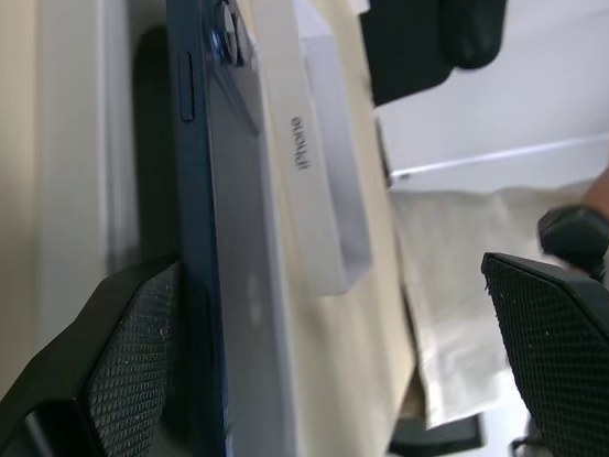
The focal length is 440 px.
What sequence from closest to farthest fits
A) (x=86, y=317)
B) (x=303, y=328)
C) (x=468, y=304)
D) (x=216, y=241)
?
1. (x=86, y=317)
2. (x=216, y=241)
3. (x=303, y=328)
4. (x=468, y=304)

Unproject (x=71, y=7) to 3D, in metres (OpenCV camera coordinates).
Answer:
(-0.059, -0.056, 0.107)

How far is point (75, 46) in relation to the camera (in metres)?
0.107

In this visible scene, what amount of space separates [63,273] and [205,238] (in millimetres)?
34

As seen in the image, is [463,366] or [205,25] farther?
[463,366]

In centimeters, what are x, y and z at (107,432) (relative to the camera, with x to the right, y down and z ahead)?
(-2.8, 2.9, 6.0)

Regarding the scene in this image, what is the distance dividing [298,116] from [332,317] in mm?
138

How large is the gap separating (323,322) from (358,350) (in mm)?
84

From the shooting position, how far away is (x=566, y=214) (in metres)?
0.187

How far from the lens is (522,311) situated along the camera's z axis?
85 millimetres

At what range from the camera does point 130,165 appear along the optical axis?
110 mm

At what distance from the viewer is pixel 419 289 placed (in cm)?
64.0

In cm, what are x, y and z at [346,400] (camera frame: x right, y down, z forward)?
(2.9, 12.0, 30.0)

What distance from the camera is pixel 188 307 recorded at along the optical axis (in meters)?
0.092

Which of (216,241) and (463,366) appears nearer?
(216,241)

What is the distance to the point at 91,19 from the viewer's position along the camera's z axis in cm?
11.0

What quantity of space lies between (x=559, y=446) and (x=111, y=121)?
116 millimetres

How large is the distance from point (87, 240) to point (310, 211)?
0.170 meters

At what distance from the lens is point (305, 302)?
25.9 centimetres

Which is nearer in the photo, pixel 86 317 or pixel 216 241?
pixel 86 317

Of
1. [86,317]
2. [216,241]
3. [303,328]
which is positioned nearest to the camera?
[86,317]

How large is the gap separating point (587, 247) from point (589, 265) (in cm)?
1.4

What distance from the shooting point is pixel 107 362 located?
0.198 feet
